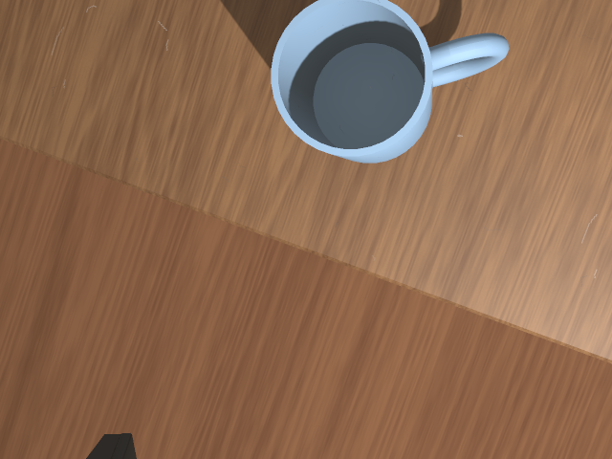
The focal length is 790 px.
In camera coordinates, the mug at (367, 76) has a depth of 41.9 centimetres.
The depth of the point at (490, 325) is 108.7 centimetres.
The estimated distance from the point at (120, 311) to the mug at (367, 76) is 83.6 centimetres.
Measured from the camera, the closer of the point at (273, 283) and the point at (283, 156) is the point at (283, 156).
